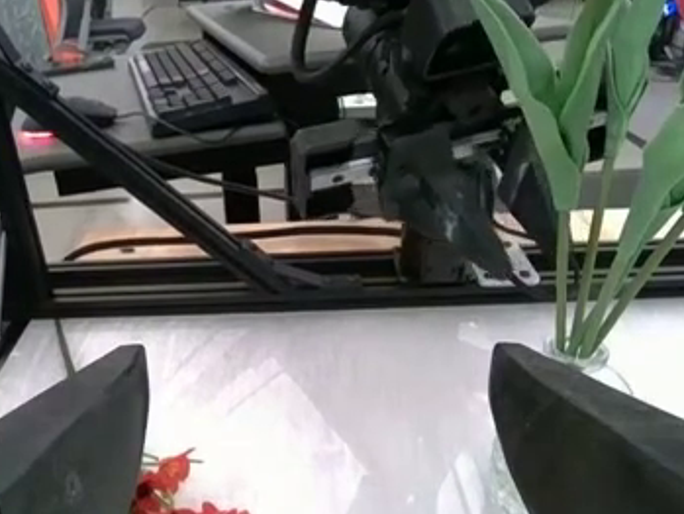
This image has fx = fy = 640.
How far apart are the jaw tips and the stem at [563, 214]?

0.205 m.

